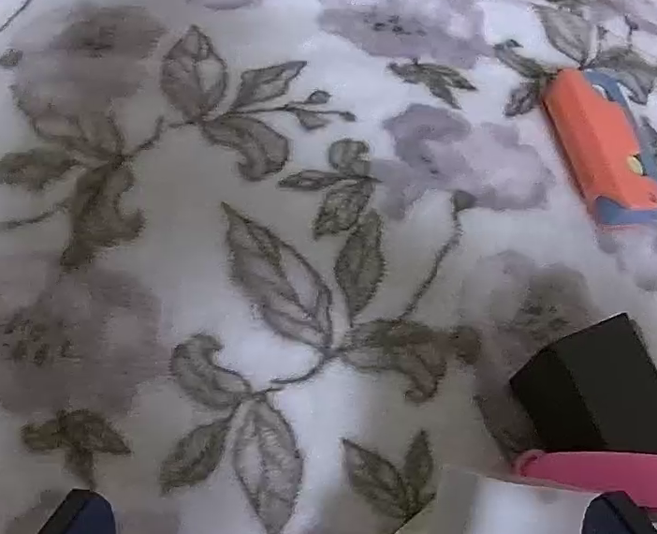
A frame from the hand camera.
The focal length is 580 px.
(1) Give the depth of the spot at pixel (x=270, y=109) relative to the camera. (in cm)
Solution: Depth: 21.6 cm.
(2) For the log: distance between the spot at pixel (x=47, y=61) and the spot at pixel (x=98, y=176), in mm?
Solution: Best guess: 66 mm.
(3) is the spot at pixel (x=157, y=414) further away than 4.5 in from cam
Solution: yep
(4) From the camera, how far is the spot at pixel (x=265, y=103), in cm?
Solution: Estimated at 21.6 cm.
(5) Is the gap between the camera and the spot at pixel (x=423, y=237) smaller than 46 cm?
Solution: yep
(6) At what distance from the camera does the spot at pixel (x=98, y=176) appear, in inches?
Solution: 7.7 in from the camera.
